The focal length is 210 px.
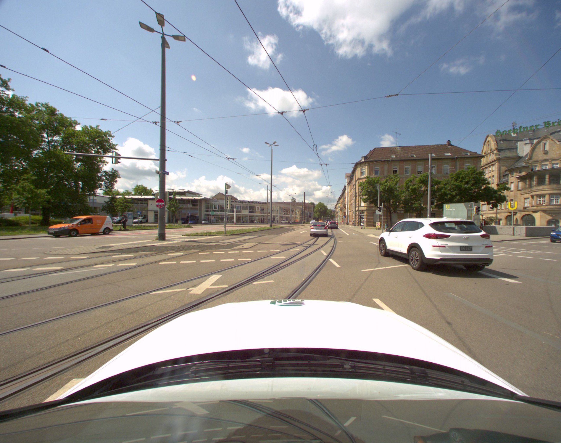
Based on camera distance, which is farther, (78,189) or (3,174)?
(78,189)

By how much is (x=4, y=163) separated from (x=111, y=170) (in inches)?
462

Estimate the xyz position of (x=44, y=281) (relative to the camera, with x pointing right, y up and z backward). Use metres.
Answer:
(-5.79, -1.47, -5.07)

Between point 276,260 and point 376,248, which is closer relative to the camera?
point 276,260

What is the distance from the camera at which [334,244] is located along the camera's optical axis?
1351 centimetres

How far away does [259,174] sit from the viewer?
65.1 feet

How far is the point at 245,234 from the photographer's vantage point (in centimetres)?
2055

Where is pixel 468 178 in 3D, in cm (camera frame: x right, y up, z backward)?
(3119, 707, -3560)

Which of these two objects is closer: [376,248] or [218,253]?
[218,253]

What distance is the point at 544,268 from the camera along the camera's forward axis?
21.5 ft

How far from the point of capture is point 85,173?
33.2 m

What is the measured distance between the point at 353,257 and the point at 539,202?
194 feet

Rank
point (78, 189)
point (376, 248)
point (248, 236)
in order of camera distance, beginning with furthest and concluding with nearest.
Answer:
1. point (78, 189)
2. point (248, 236)
3. point (376, 248)

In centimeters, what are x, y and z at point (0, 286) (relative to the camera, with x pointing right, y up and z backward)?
(-620, -143, -458)

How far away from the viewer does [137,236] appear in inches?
681

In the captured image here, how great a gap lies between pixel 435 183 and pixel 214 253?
47084 mm

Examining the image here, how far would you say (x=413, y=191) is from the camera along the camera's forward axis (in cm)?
3932

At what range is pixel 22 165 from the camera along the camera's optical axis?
28578 millimetres

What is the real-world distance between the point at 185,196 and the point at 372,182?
4636cm

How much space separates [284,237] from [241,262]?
10283mm

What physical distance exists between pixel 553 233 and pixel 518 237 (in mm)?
2612

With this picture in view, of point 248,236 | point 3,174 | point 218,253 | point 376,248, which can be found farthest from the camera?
point 3,174

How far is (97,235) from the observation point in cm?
2007
